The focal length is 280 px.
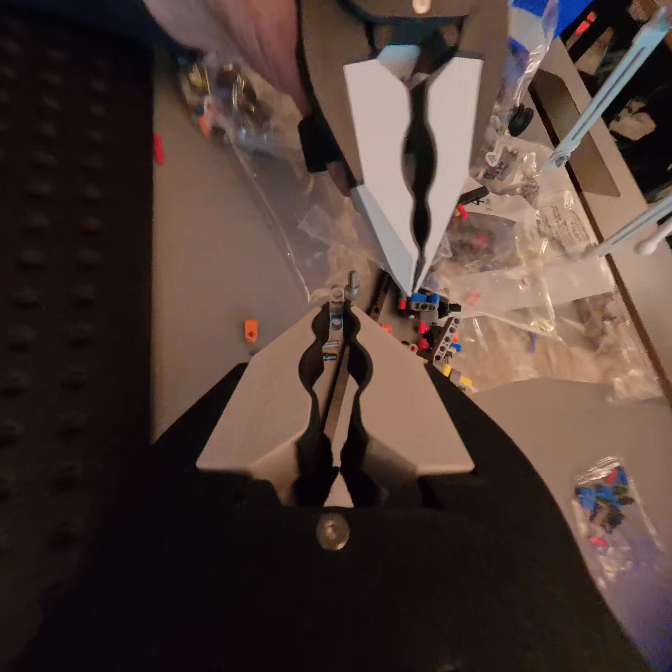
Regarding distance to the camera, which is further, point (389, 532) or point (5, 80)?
point (5, 80)

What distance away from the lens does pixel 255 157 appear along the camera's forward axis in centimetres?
23.7

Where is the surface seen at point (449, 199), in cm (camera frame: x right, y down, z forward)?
(5.6, -6.7, 13.9)

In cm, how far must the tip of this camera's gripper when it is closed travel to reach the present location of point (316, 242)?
10.0

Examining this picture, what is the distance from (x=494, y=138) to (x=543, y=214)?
103 mm

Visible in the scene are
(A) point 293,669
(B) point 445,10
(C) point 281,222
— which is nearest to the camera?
(A) point 293,669

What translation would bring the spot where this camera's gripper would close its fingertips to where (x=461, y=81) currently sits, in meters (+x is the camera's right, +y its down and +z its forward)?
(0.053, -0.094, -0.033)

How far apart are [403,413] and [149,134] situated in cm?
25.9

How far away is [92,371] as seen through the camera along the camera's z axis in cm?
14.0

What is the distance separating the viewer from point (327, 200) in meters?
0.245

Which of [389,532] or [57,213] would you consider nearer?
[389,532]

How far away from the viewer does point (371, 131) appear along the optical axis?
0.116 m

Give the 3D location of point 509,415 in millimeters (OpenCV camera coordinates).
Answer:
(148, 68, 241)

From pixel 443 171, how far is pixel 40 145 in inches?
9.01

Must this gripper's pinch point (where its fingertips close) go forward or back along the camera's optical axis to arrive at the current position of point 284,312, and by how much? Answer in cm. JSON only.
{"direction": "forward", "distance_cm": 5.2}

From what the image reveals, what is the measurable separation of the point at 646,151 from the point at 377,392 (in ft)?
7.609

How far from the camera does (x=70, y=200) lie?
0.529 feet

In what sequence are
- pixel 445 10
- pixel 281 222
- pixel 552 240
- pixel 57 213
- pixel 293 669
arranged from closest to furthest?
pixel 293 669 → pixel 445 10 → pixel 57 213 → pixel 281 222 → pixel 552 240

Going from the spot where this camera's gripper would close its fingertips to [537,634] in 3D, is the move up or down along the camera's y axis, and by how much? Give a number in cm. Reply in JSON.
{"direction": "down", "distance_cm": 5.6}

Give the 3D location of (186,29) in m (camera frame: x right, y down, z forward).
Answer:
(-0.083, -0.170, 0.157)

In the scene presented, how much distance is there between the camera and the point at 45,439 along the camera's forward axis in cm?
12.7

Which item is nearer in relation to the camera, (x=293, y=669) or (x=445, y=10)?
(x=293, y=669)

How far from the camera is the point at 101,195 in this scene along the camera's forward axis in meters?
0.168

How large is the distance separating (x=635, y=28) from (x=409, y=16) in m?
2.600

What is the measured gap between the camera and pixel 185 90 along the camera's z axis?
22.5cm

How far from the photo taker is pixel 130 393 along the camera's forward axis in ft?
0.482

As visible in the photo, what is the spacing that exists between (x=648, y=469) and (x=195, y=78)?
0.537 m
